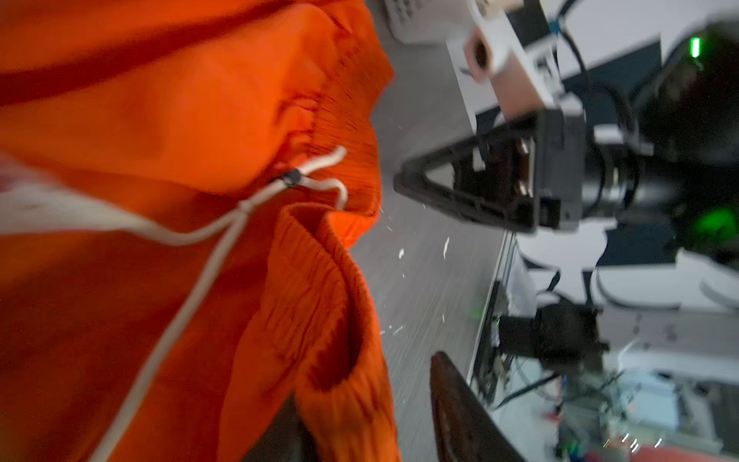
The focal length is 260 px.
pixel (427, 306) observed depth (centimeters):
30.6
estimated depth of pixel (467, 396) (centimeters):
7.1
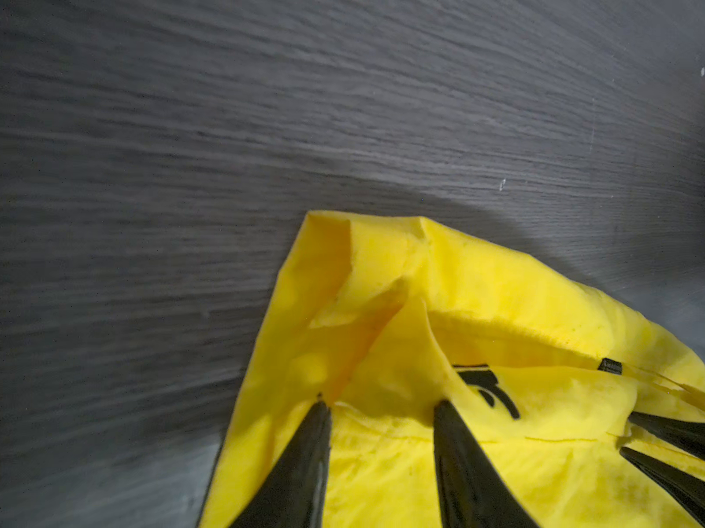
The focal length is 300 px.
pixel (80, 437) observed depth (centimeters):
8.5
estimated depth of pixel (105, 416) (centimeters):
8.6
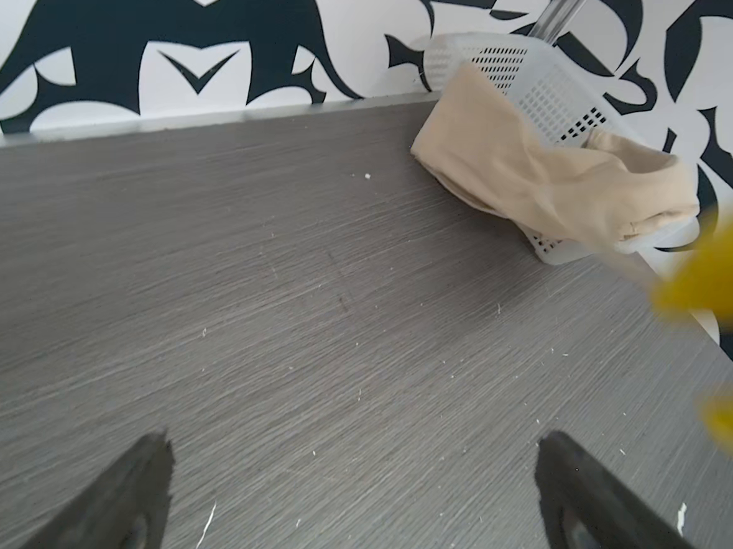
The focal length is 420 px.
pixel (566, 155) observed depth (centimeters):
46.2
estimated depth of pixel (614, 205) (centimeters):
46.8
